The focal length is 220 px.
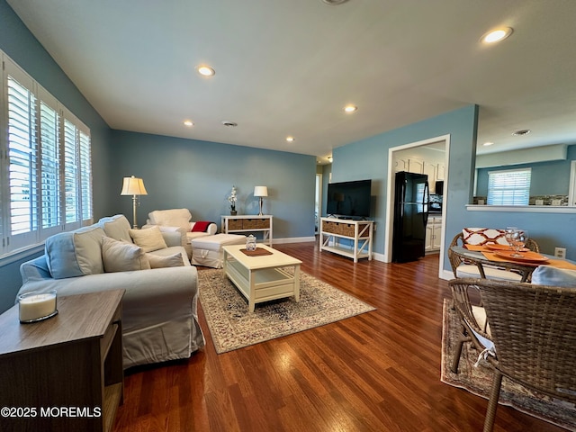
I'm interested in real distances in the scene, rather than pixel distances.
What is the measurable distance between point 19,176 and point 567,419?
3735 mm

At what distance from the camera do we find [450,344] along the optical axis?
1.79m

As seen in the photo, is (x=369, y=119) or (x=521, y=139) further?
(x=521, y=139)

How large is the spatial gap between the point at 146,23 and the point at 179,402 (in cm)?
261

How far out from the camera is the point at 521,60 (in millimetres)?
2055

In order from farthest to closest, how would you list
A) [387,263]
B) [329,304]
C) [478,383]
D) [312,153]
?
[312,153] > [387,263] > [329,304] > [478,383]

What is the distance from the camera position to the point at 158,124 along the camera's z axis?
4051 mm

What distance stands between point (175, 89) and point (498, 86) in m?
3.73

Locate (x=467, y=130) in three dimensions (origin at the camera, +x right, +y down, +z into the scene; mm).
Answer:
(2448, -1160, 3059)

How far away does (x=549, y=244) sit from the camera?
8.25 feet

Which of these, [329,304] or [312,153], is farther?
[312,153]

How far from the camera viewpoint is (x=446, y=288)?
302 cm

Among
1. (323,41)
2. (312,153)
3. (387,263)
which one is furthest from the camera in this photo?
(312,153)

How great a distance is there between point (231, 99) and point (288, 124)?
3.93ft

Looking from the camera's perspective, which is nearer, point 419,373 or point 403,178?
point 419,373

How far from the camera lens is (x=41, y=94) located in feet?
6.43

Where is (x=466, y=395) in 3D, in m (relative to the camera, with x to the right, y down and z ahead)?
(1.05, 1.06, 1.32)

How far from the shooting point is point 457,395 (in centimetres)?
132

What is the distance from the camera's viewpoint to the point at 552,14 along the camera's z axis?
1.56 metres

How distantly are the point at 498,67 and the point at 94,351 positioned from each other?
360cm

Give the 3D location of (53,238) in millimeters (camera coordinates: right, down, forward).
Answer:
(-1397, 131, 1337)

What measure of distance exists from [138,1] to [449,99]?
3.34m

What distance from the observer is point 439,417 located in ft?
3.88
